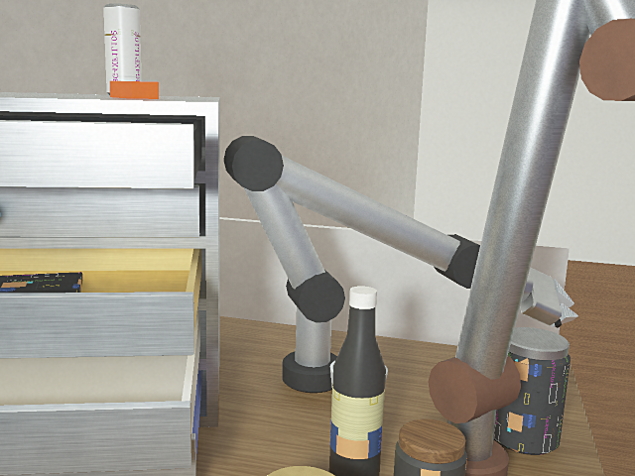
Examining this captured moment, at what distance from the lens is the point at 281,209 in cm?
93.3

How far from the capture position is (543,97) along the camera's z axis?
0.637m

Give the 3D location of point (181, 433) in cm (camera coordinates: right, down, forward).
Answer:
(-12.6, 18.0, 60.5)

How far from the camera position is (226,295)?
157.5 centimetres

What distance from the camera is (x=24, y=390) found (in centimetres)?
75.0

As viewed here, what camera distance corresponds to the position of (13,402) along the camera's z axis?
722 millimetres

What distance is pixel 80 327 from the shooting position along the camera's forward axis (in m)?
0.644

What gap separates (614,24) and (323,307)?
543mm

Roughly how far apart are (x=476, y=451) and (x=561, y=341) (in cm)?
18.9

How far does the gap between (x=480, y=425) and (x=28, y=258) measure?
646 mm

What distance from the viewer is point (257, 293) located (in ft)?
5.100

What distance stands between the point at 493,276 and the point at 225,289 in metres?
0.963

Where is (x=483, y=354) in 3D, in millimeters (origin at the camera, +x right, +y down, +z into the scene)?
(182, 128, 731)

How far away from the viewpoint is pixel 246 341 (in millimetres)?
1185

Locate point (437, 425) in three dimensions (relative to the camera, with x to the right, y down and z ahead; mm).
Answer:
(129, 204, 722)

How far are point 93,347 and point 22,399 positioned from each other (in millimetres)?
152

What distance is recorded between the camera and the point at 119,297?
2.107ft

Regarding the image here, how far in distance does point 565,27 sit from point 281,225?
1.517ft
